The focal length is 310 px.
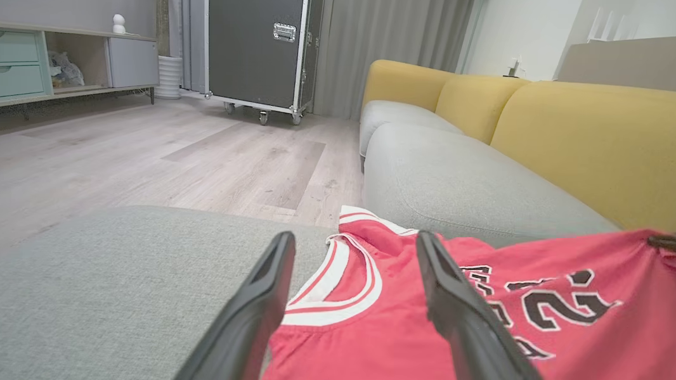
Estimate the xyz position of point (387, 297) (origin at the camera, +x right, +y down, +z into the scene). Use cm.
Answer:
(4.2, 9.2, 25.5)

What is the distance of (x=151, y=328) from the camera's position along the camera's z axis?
0.208 metres

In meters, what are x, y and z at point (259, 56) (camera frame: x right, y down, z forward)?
(-0.576, -0.975, 2.378)

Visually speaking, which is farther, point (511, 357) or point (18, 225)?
point (18, 225)

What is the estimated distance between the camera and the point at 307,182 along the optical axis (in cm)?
154.6

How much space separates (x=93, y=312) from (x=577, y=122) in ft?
4.097

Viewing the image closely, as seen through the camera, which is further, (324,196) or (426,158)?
(324,196)

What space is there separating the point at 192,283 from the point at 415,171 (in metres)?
0.624

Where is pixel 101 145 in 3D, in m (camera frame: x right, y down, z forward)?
(-1.163, -0.220, 1.573)

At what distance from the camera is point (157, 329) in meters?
0.208

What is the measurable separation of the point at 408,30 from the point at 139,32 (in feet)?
8.137

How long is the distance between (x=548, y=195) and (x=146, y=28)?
11.110 feet

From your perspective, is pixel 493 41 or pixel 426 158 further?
pixel 493 41

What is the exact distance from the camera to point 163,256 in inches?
11.43

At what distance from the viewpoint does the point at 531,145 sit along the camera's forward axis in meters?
1.192

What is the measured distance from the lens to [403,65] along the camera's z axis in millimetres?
2629

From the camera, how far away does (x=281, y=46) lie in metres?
2.349

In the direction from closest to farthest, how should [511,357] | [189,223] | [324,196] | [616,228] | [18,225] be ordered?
[511,357], [189,223], [616,228], [18,225], [324,196]

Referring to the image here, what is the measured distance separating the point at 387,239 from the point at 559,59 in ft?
5.993

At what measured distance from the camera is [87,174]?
1.259m

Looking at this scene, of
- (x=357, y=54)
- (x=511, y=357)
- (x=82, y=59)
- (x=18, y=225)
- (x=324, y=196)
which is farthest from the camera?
(x=357, y=54)

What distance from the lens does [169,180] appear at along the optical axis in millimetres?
1319

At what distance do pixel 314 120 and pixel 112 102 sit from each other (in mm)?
1635
